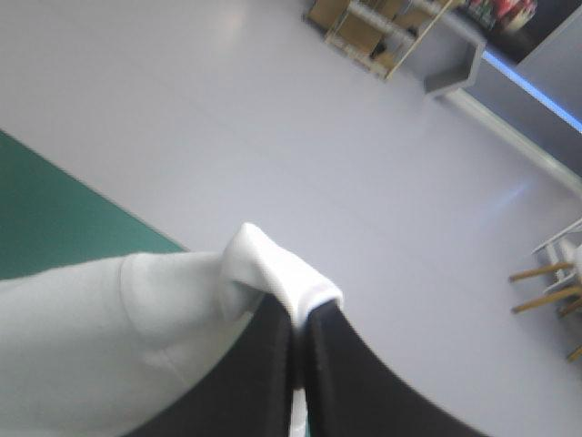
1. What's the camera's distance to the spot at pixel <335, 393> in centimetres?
7.0 centimetres
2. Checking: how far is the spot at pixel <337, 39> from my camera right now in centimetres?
299.1 centimetres
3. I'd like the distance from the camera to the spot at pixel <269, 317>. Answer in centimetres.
9.7 centimetres
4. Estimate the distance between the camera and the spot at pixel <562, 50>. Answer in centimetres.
317.0 centimetres
